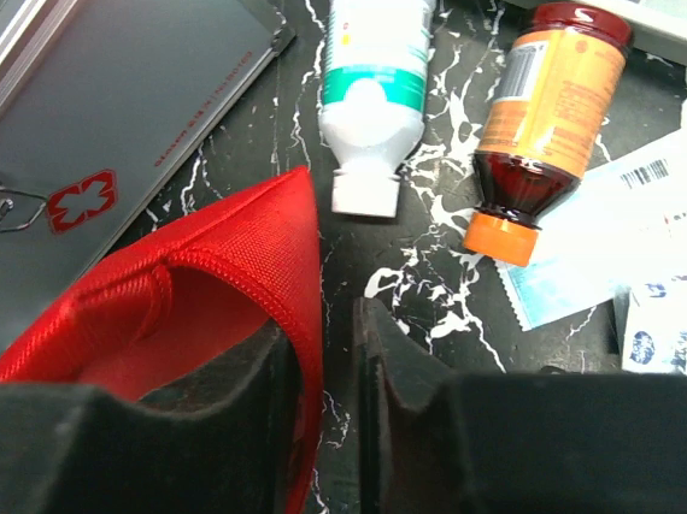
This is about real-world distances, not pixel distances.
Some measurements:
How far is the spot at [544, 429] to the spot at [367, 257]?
204 mm
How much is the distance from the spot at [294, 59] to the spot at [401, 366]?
198 mm
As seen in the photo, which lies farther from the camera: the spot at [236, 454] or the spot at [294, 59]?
the spot at [294, 59]
